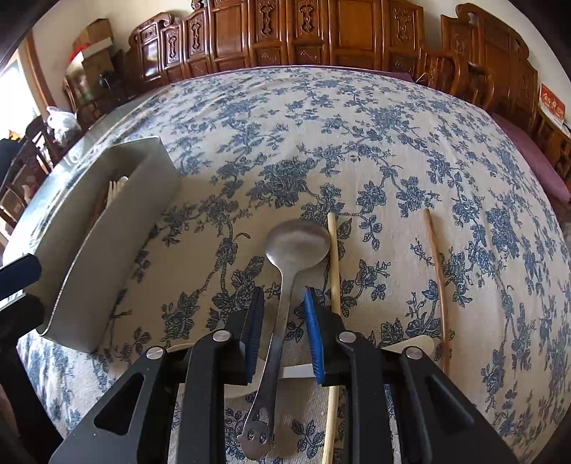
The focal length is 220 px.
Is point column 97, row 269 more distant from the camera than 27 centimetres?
no
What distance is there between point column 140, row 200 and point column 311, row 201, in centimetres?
14.3 centimetres
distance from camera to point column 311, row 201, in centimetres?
17.3 centimetres
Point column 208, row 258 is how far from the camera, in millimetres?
153 millimetres
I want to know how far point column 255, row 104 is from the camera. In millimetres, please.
301 millimetres
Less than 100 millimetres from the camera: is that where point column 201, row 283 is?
no
